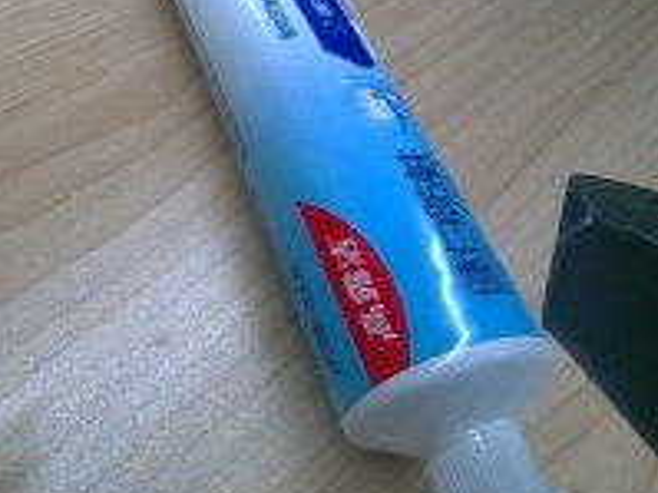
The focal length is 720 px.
### Can you tell me which is farther away, the toothpaste tube located at (312, 137) or the spot at pixel (24, 81)? Not visible? Then just say "can't see it".
the spot at pixel (24, 81)

### Taking depth into account, what's the distance between the spot at pixel (41, 471) and the spot at pixel (236, 402)? (in millimeters) A rough figure will do.
38 millimetres

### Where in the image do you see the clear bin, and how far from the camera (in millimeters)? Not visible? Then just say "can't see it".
can't see it

